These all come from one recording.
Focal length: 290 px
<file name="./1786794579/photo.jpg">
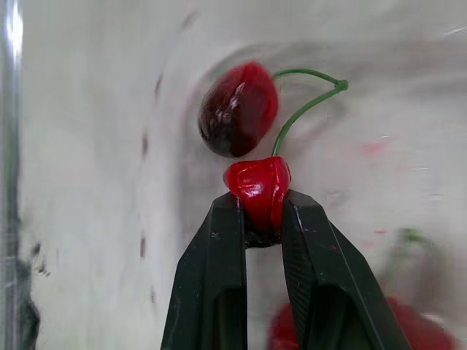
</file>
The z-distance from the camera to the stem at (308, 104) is 11.2 centimeters.
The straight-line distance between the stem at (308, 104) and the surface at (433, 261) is 7.5 centimeters.
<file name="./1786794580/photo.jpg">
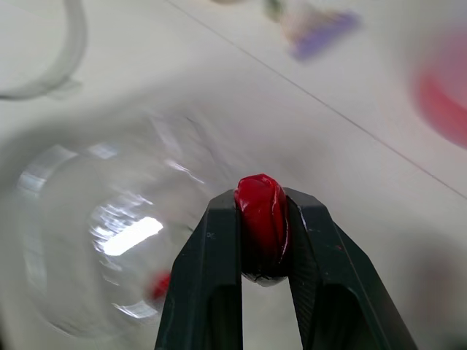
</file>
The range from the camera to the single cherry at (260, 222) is 7.5 centimeters.
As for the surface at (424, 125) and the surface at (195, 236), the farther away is the surface at (424, 125).
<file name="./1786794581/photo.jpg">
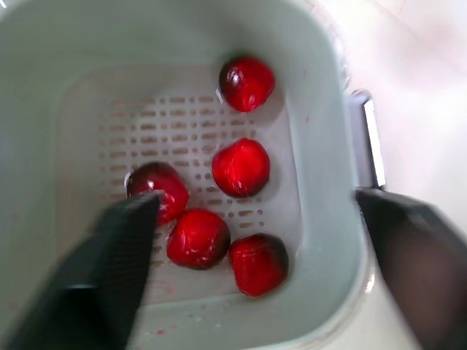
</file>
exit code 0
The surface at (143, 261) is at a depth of 7.8 centimeters.
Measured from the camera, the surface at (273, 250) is 16.5 centimeters away.
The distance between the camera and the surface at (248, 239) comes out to 16.7 centimeters.
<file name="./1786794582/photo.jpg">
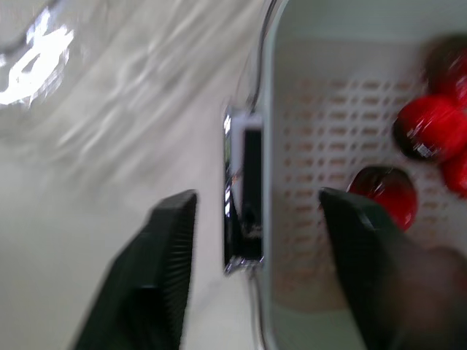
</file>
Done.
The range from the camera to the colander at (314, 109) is 15.1 centimeters.
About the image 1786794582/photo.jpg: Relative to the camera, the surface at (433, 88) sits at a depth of 14.5 centimeters.
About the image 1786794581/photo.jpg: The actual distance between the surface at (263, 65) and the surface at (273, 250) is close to 10.8 centimeters.
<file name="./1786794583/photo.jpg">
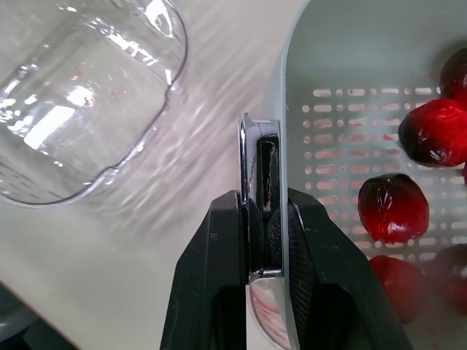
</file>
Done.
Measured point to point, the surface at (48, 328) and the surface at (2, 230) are 8.4 centimeters apart.
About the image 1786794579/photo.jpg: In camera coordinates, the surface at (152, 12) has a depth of 12.5 centimeters.
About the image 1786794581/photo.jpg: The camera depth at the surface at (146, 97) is 17.7 centimeters.
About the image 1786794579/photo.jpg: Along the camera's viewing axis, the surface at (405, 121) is 10.6 centimeters out.
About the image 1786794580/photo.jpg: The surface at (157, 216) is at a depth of 26.4 centimeters.
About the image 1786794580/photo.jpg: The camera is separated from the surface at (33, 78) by 39.9 centimeters.
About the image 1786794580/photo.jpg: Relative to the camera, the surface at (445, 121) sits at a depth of 27.9 centimeters.
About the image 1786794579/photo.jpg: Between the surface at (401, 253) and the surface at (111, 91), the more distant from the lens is the surface at (111, 91).
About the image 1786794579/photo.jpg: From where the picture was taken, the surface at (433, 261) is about 10.4 centimeters away.
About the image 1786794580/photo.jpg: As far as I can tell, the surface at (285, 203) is 8.1 centimeters from the camera.
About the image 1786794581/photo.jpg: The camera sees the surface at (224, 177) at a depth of 16.3 centimeters.
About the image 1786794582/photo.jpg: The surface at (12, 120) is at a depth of 14.0 centimeters.
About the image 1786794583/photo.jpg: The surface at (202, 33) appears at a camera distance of 24.8 centimeters.
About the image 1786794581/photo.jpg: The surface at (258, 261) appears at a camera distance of 16.0 centimeters.
